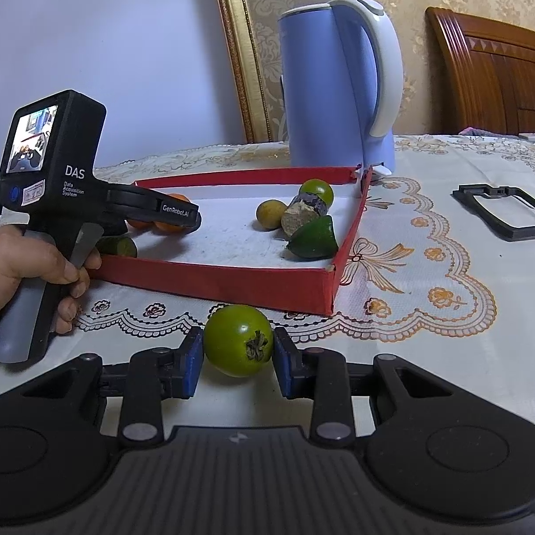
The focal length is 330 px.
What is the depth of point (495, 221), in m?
0.231
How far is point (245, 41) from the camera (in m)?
0.779
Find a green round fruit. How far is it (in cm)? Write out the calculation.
Position in the image: (237, 340)
Edges: (238, 304), (238, 377)
Size in the image = 377 - 304 = 73 px
True size: about 3.0 cm
Distance from the camera = focal length * true size / size in the image = 330 * 3.0 / 73 = 13.6 cm
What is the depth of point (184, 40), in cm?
87.2
